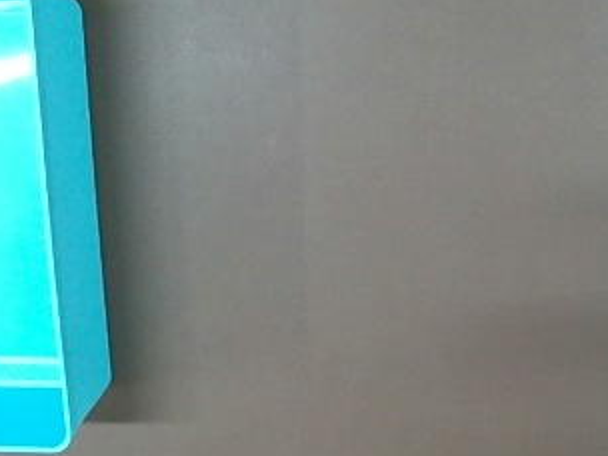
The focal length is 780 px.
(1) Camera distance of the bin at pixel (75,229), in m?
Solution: 0.576
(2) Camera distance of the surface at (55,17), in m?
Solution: 0.544
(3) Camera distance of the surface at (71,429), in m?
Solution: 0.552
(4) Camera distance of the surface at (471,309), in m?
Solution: 0.587
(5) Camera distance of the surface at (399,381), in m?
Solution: 0.603
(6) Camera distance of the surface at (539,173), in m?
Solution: 0.565
